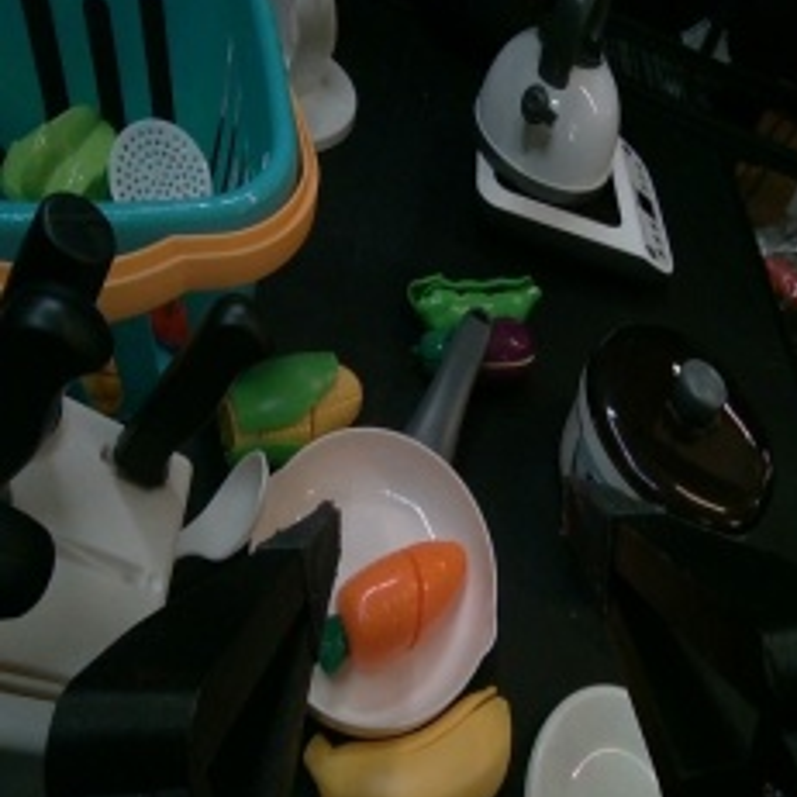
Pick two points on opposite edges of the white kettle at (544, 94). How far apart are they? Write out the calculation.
True span ≈ 11.1 cm
Edge pixels: (481, 94), (615, 94)
Span in pixels = 615 − 481 = 134 px
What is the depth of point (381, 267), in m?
0.408
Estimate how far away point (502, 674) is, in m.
0.285
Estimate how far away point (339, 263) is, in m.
0.399
